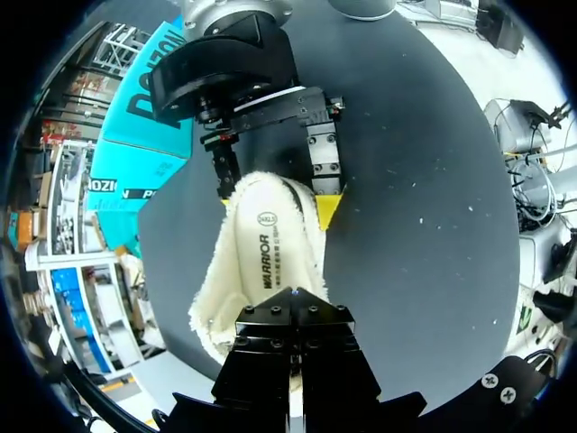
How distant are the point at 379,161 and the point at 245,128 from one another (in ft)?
0.366

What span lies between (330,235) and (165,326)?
1.381 ft

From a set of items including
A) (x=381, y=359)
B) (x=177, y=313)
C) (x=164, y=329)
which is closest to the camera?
(x=381, y=359)

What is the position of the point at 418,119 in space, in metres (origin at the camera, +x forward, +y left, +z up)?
(0.127, -0.115, 0.093)

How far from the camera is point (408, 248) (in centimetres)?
13.6

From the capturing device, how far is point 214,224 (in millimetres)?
229

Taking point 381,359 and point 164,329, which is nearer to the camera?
point 381,359

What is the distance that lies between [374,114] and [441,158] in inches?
2.88

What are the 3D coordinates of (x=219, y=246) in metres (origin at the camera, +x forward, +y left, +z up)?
(0.148, 0.060, -0.021)

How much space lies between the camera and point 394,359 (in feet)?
0.438

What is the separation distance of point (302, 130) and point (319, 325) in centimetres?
17.2

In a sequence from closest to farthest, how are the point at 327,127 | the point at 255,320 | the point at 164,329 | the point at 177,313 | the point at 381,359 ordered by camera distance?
the point at 255,320, the point at 327,127, the point at 381,359, the point at 177,313, the point at 164,329

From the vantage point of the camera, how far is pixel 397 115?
136 millimetres

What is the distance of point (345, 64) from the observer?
155 mm

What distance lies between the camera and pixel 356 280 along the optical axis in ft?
0.508

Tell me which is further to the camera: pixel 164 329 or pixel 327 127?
pixel 164 329

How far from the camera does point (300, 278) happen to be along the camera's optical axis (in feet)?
0.500

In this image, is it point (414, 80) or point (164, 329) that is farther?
point (164, 329)

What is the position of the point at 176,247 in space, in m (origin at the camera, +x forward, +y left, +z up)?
(0.270, 0.191, -0.043)

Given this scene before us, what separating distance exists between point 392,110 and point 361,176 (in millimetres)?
74

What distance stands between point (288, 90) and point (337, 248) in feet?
0.426

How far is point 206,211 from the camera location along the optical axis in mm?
236

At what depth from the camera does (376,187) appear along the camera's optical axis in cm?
14.8
